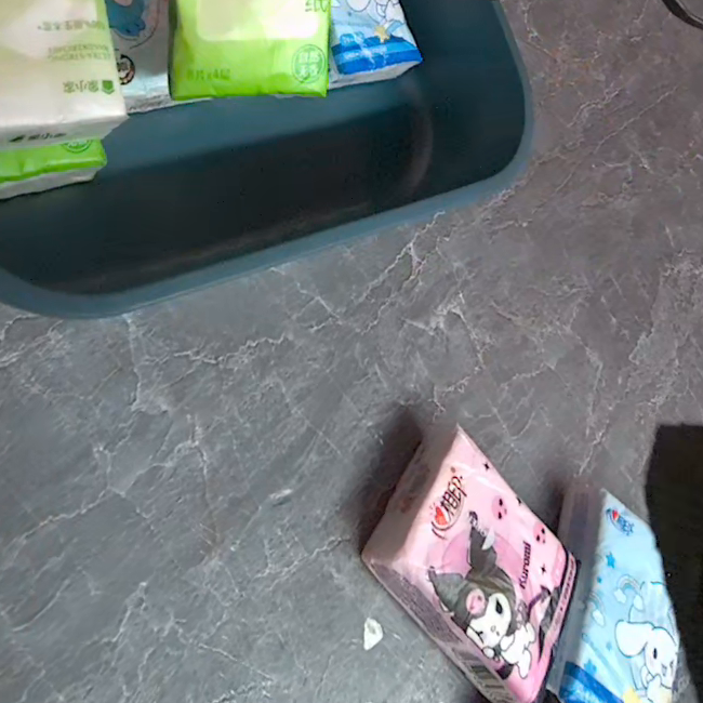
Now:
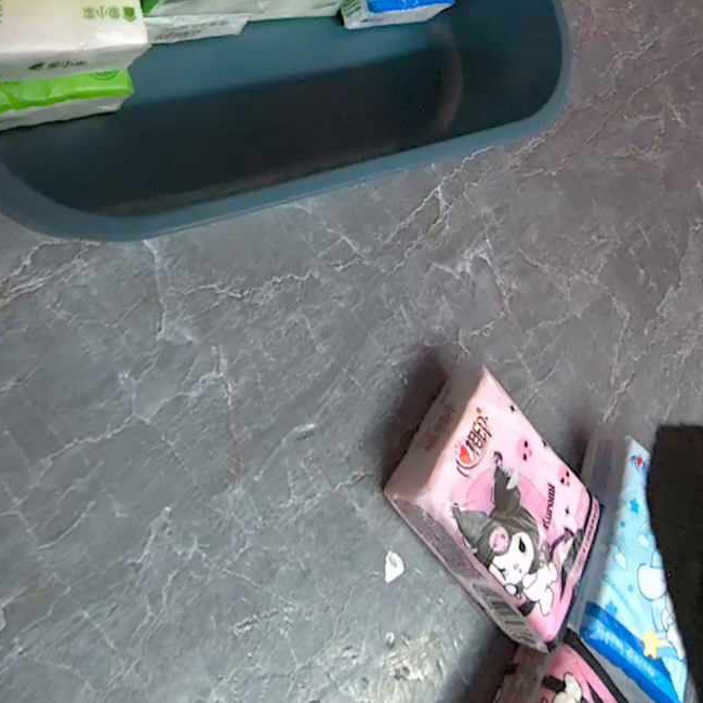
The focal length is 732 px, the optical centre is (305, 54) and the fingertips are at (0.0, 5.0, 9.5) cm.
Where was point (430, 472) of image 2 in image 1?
[406, 535]
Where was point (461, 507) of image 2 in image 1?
[437, 570]
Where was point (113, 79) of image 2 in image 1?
[85, 151]
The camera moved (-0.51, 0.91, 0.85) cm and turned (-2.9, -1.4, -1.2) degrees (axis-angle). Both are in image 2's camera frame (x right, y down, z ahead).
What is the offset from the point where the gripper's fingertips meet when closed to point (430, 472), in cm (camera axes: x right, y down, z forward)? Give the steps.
In image 1: (406, 535)
Lens distortion: small
With the camera's turn undone = (406, 535) rotated by (2.9, 1.4, 1.2) degrees = (411, 487)
Disparity in x = 411 - 430 = -19 px
Pixels from centre = 411 - 305 = 106 px
Depth = (focal length * move right - pixels from centre * move ahead) / disparity = (732 * (-0.51) - 106 * 0.85) / (-19) = (-373.32 - 90.1) / (-19) = -463.42 / (-19) = 24.4 cm
Right of the camera ≈ 4.2 cm
Down from the camera ≈ 13.1 cm
Offset = (right, down, depth) - fingertips = (4.2, 13.1, 24.4) - (0.0, 5.0, 9.5) = (4.2, 8.1, 14.9) cm
Between the fingers? no
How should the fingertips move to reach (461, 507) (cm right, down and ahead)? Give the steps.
In image 1: (437, 570)
Lens distortion: small
With the camera's turn undone = (437, 570) rotated by (2.9, 1.4, 1.2) degrees = (441, 521)
Disparity in x = 441 - 461 = -20 px
Pixels from centre = 441 - 305 = 136 px
Depth = (focal length * move right - pixels from centre * move ahead) / disparity = (732 * (-0.51) - 136 * 0.85) / (-20) = (-373.32 - 115.6) / (-20) = -488.92 / (-20) = 24.4 cm
Right of the camera ≈ 5.2 cm
Down from the camera ≈ 14.2 cm
Offset = (right, down, depth) - fingertips = (5.2, 14.2, 24.4) - (0.0, 5.0, 9.5) = (5.2, 9.2, 14.9) cm
Between the fingers? no
